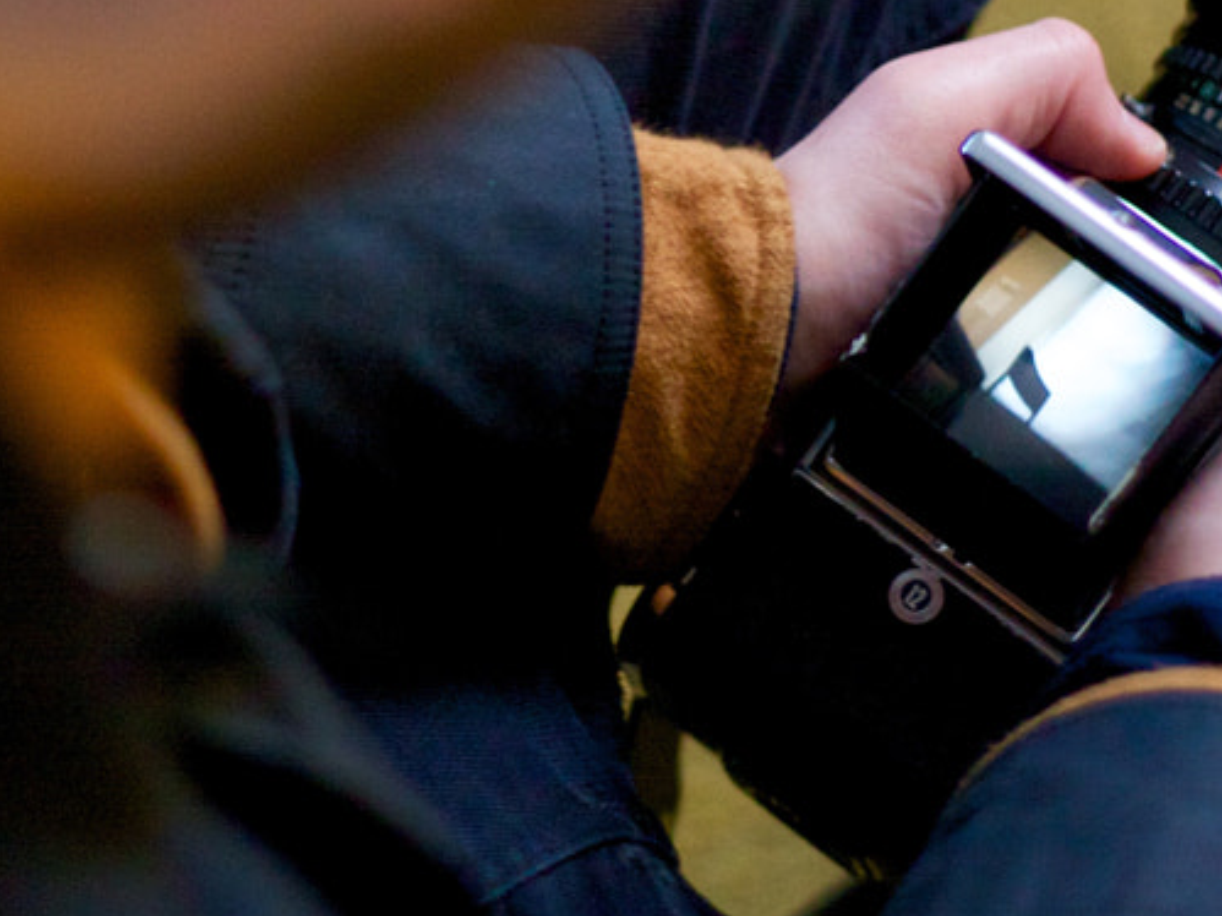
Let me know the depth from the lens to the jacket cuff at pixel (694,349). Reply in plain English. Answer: In this image, the depth of the jacket cuff at pixel (694,349) is roughly 0.391 m.
